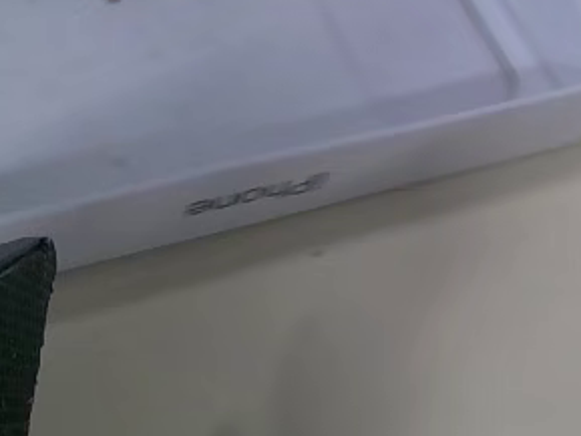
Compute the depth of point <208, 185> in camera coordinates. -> 6.1 in
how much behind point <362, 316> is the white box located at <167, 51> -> 1.0 in
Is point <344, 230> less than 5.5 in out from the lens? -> no
